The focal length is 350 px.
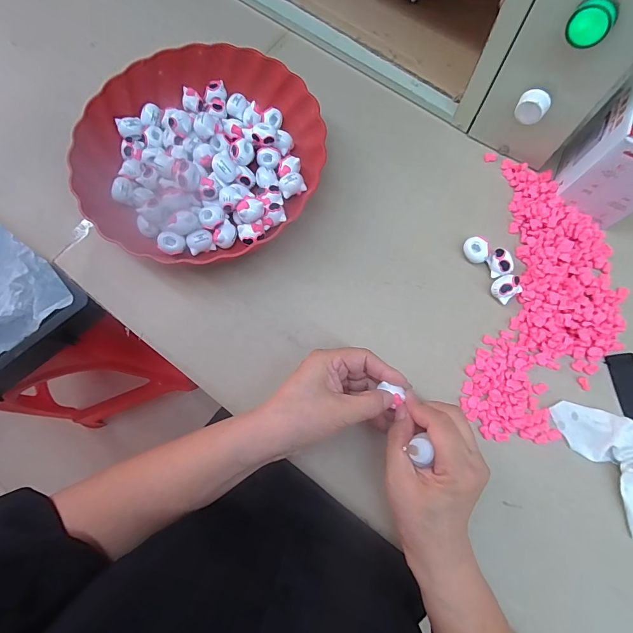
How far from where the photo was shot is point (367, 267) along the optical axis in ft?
1.189

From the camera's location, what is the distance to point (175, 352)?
334mm

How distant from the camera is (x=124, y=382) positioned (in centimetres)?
123.1

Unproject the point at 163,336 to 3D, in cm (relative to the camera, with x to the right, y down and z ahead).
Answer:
(-14.7, 1.9, 33.7)

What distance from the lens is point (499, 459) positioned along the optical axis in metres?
0.309

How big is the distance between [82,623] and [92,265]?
290 mm

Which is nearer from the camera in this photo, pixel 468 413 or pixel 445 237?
pixel 468 413

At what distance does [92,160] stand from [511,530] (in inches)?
20.48

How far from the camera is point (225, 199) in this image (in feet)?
1.093

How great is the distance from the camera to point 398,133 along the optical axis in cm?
39.2

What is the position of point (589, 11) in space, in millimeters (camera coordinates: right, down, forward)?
(188, -211, 244)

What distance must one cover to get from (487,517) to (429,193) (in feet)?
1.035

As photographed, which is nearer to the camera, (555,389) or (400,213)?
(555,389)

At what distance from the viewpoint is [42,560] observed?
226 millimetres

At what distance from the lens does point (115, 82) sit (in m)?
0.369

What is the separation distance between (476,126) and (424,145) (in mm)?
57

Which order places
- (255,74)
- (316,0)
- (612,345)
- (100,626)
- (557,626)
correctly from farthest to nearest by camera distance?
1. (316,0)
2. (255,74)
3. (612,345)
4. (557,626)
5. (100,626)

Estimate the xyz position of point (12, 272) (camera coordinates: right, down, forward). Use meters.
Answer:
(-0.520, -0.076, 0.604)

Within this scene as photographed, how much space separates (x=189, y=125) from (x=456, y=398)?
37.8cm

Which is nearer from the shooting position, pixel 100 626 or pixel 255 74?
pixel 100 626

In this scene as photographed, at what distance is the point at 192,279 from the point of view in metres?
0.355

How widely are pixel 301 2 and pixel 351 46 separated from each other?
0.299 ft

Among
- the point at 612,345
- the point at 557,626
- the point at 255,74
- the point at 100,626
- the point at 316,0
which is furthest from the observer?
the point at 316,0
